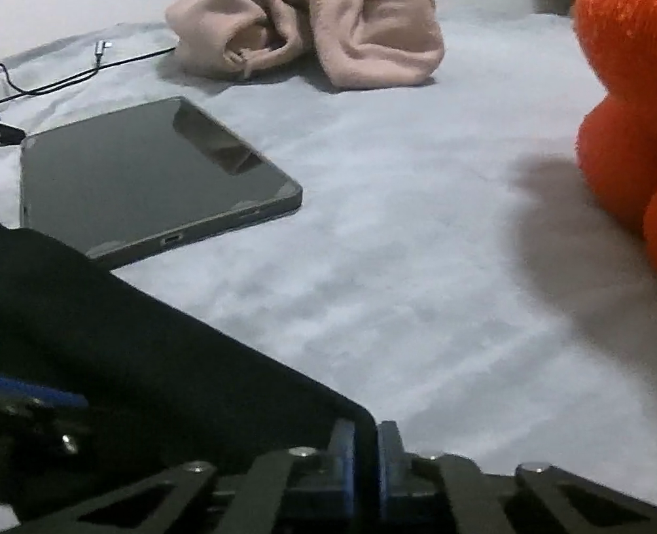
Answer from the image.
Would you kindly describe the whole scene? A dark, flat electronic device lies on a wrinkled white cloth, with a thin black cable and a bundle of soft pinkish-beige fabric behind it. A fuzzy, rounded orange object is partly visible on the right. A black shape fills the lower left, and dark gripper parts are at the bottom edge.
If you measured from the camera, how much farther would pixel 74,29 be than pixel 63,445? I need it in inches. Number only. 40.5
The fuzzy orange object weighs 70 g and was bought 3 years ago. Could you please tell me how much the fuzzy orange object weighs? 70 g
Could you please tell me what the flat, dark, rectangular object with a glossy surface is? It looks like a tablet or smartphone lying flat.
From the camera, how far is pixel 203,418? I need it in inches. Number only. 5.6
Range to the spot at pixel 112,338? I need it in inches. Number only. 7.0
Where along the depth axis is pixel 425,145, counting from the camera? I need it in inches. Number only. 14.1
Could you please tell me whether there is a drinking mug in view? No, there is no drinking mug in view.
